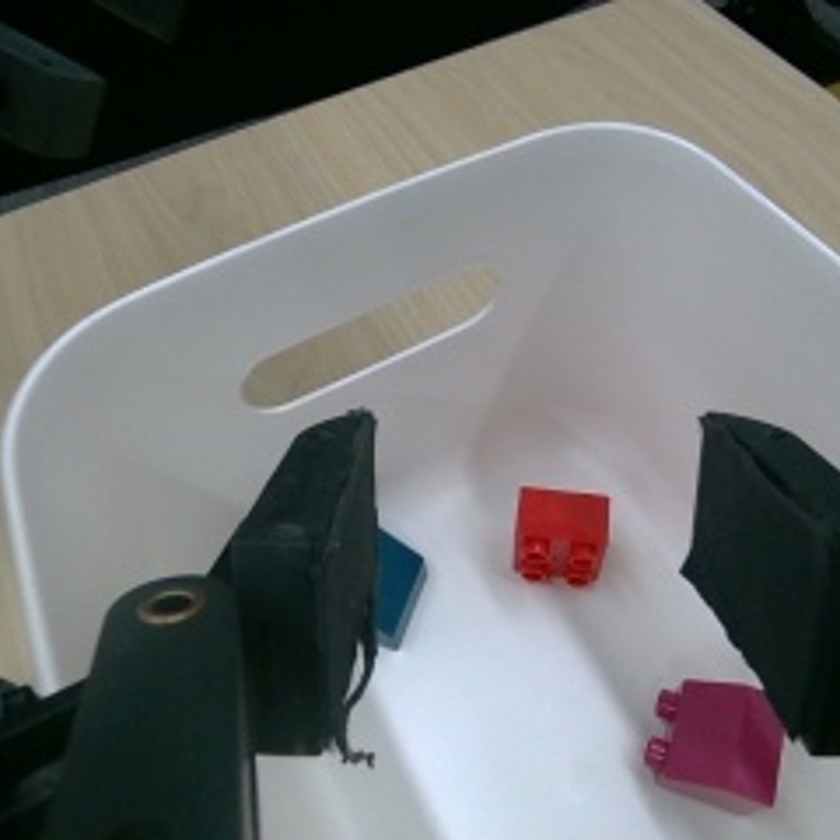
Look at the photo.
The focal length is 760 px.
lens-to-blue block at column 400, row 582 distance (m) ... 0.266
3D dist the magenta block at column 719, row 743 to the blue block at column 400, row 582 (m) ... 0.114
the red block at column 561, row 526 width across (m) ... 0.032
